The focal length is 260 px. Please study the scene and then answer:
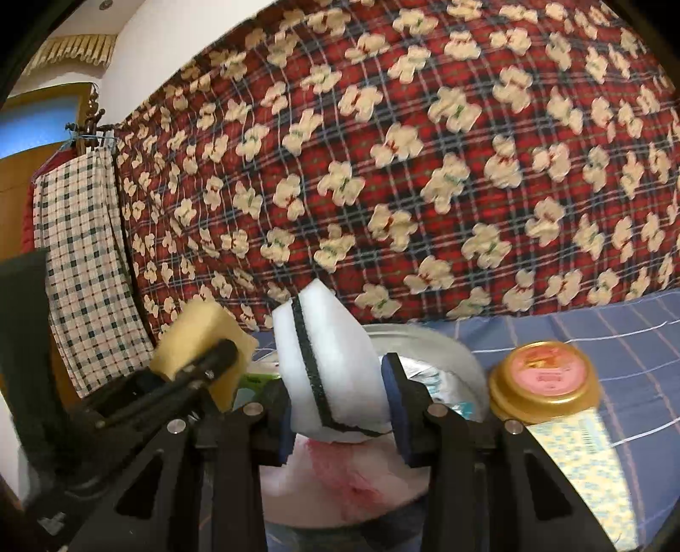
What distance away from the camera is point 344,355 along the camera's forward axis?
93 millimetres

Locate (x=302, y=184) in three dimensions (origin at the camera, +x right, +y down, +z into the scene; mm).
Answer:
(-66, -178, 402)

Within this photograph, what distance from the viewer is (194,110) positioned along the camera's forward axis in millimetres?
439

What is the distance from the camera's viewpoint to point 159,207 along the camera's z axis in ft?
1.848

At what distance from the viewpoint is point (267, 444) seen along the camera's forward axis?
66mm

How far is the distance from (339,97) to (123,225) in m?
0.850

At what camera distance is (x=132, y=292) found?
0.701 m

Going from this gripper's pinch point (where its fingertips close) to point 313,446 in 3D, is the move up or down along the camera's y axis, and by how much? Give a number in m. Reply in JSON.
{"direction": "down", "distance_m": 0.087}

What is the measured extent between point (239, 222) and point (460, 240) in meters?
0.403

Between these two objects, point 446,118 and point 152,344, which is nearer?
point 446,118

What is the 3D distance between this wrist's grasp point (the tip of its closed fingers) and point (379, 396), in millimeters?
38

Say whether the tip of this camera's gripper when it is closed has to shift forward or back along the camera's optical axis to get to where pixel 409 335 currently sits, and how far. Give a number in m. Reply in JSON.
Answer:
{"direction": "forward", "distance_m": 0.182}

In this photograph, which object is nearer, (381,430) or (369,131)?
(381,430)

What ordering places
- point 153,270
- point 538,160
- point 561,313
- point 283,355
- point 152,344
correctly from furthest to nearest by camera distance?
point 152,344 > point 153,270 > point 561,313 > point 538,160 > point 283,355

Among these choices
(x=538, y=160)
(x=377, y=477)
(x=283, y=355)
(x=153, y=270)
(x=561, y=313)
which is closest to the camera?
(x=283, y=355)

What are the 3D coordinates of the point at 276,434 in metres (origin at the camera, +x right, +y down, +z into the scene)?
(-0.020, 0.044, 0.070)

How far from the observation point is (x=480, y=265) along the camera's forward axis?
0.359 metres

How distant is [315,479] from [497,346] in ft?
0.937

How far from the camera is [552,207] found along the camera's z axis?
0.930ft

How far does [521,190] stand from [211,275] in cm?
68.3

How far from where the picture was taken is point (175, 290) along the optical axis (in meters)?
0.672

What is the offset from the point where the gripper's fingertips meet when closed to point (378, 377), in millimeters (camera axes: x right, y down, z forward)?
(13, -2, -27)

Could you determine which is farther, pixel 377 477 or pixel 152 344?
pixel 152 344

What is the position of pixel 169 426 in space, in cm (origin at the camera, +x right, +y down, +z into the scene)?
(-5.6, 4.3, 6.2)

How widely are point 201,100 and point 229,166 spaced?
0.226m

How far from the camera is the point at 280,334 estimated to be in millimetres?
105

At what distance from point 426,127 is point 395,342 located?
1.000ft
